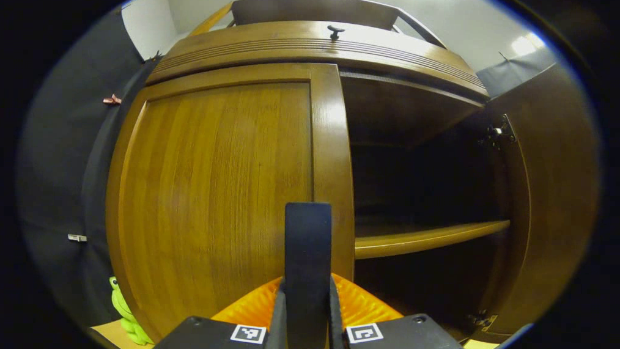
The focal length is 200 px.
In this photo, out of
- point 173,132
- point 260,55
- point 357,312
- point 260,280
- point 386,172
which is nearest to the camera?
point 357,312

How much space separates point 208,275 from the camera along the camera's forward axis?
135 mm

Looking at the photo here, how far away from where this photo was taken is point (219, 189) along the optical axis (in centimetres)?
15.7

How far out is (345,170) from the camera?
0.542 ft

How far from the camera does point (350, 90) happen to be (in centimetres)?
23.7

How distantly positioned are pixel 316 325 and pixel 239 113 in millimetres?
211

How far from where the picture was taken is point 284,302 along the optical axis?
9.2 centimetres

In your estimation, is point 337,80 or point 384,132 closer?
point 337,80

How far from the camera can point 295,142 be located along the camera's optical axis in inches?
6.68

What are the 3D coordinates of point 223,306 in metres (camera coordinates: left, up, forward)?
(0.079, -0.137, 0.128)

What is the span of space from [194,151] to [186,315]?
0.644 ft

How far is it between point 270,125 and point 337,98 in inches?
2.87

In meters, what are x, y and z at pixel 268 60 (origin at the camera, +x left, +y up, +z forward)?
(0.047, 0.155, 0.192)

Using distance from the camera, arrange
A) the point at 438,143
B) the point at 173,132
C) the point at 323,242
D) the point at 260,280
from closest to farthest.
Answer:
the point at 323,242
the point at 260,280
the point at 173,132
the point at 438,143

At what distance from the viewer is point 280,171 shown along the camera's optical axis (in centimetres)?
16.4

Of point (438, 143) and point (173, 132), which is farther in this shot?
point (438, 143)

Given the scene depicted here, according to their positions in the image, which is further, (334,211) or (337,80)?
(337,80)

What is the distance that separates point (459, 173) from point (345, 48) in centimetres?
33.3

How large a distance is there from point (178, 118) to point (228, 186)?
0.109 m

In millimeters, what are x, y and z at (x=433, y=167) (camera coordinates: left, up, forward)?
(-301, 25, 412)

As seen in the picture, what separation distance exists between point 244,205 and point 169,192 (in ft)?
0.263

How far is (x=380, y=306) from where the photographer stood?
80 millimetres

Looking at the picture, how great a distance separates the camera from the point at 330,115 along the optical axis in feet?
0.576
